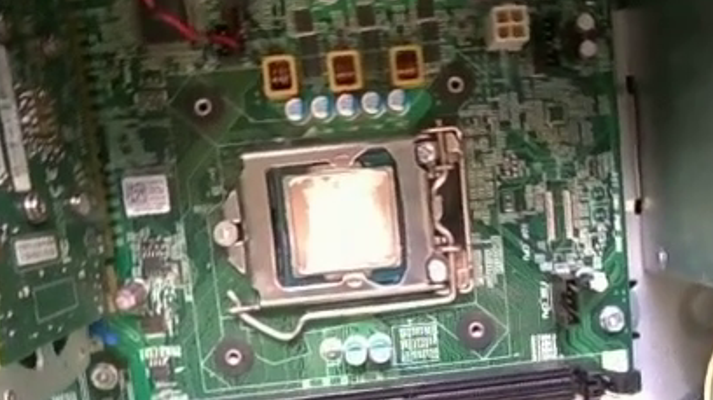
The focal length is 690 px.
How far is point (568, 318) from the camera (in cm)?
21.2
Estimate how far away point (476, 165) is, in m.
0.21
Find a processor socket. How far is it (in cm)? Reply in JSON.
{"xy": [336, 226], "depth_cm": 20.4}
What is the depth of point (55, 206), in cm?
16.7
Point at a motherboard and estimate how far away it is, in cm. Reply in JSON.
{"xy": [275, 98], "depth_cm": 20.1}
